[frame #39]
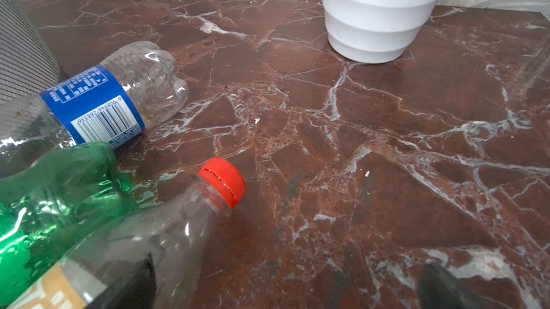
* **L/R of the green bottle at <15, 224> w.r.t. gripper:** left
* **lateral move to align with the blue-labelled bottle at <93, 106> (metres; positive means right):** -0.127
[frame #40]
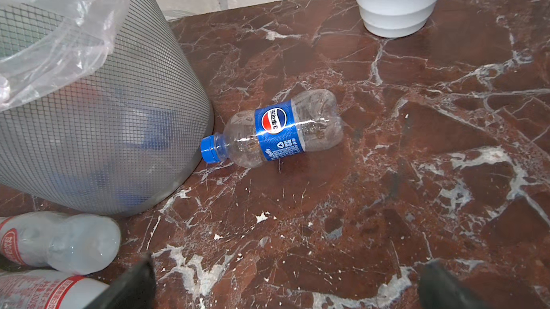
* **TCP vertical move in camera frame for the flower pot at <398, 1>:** up
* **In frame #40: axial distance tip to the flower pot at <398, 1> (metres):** 0.294
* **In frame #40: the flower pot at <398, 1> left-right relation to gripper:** right
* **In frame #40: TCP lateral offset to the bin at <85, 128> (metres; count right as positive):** -0.165
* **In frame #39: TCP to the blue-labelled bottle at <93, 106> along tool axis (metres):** 0.107
